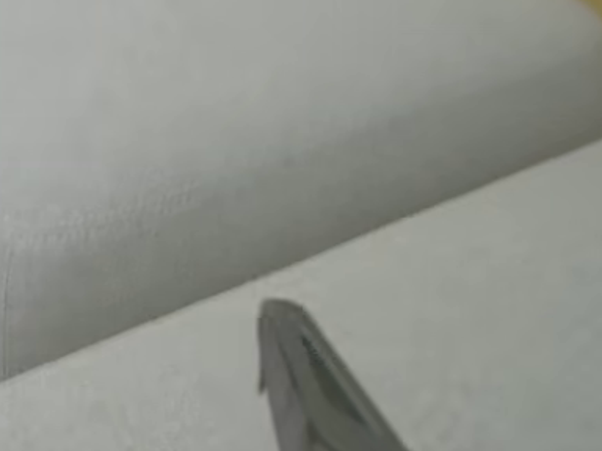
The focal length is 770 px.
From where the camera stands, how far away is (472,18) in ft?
2.036

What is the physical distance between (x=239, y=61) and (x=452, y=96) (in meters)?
0.147

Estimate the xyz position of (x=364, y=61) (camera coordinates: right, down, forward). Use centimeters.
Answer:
(4.0, -11.2, 55.8)

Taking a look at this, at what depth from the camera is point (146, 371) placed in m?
0.314

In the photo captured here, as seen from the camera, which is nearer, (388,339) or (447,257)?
(388,339)

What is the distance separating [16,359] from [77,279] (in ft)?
0.214

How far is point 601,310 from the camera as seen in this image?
1.173ft

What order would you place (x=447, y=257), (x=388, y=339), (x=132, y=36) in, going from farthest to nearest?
(x=132, y=36) → (x=447, y=257) → (x=388, y=339)

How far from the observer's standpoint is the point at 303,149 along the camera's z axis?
50.4cm

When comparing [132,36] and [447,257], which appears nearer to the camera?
[447,257]

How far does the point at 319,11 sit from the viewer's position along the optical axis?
58.6 centimetres

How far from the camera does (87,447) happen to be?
0.277 meters

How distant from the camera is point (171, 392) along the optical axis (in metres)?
0.304

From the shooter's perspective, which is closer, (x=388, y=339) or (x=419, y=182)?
(x=388, y=339)

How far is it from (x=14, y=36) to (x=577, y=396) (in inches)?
16.77

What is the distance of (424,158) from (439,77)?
0.059m

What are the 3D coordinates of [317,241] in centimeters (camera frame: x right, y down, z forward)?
(0.9, 1.1, 51.6)

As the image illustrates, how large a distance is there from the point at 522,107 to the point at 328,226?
7.09 inches

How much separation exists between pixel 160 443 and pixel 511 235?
210 millimetres

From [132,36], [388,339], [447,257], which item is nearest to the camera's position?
[388,339]

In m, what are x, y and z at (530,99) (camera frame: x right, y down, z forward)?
(0.158, -0.089, 0.605)

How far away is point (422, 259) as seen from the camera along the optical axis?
0.391 m

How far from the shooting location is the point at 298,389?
9.2cm
